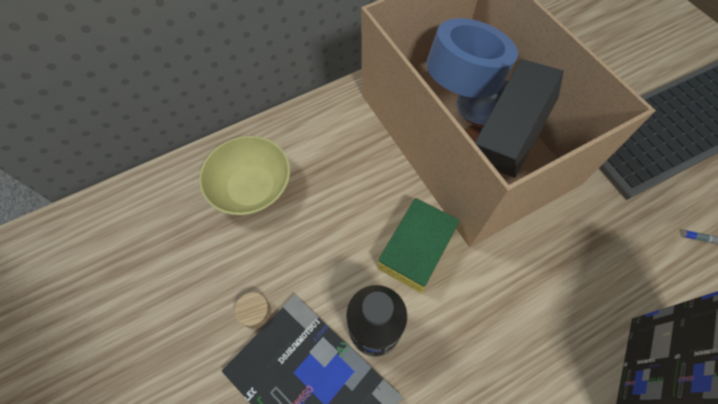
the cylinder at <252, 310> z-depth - 51.3 cm
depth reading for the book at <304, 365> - 49.7 cm
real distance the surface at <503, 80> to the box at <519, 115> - 11.3 cm
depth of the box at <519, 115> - 46.7 cm
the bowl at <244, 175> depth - 61.9 cm
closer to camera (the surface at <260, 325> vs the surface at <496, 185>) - The surface at <496, 185>
